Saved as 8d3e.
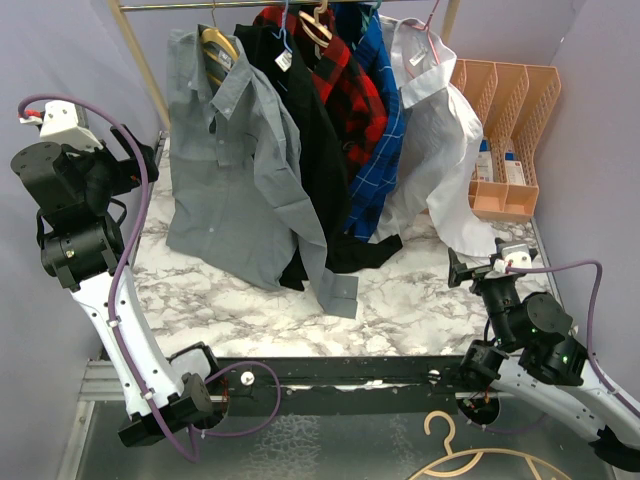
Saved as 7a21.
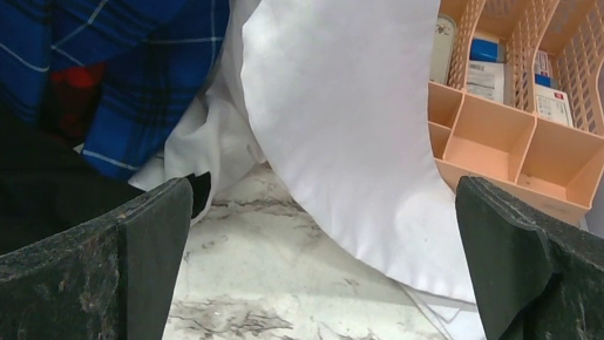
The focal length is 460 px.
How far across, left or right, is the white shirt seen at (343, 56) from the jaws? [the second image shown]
right: 0.8 cm

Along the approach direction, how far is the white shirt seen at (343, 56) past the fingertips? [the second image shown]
about 12.0 cm

